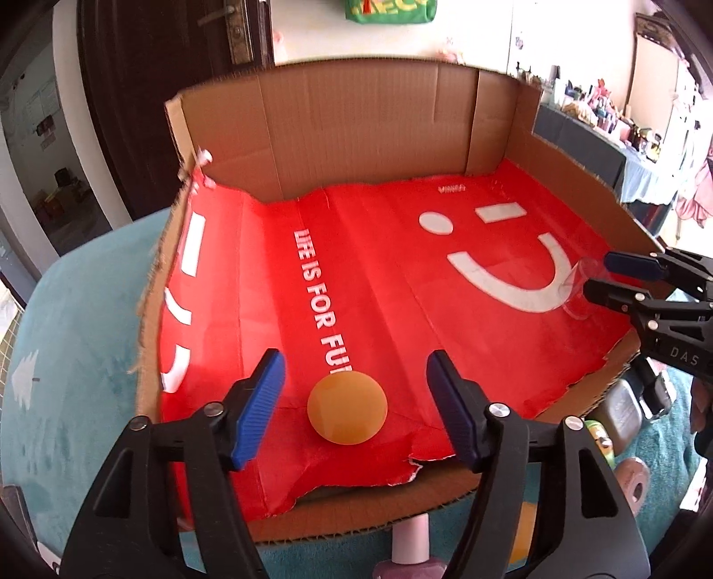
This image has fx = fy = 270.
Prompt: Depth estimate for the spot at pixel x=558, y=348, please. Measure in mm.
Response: 150 millimetres.

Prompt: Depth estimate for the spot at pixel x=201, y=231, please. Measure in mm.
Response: 177 millimetres.

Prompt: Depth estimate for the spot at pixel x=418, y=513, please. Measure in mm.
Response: 70 millimetres.

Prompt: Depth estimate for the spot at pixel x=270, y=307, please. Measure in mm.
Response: 173 millimetres.

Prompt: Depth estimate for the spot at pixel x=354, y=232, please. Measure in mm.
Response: 221 millimetres.

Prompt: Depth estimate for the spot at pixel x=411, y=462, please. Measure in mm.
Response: 103 millimetres.

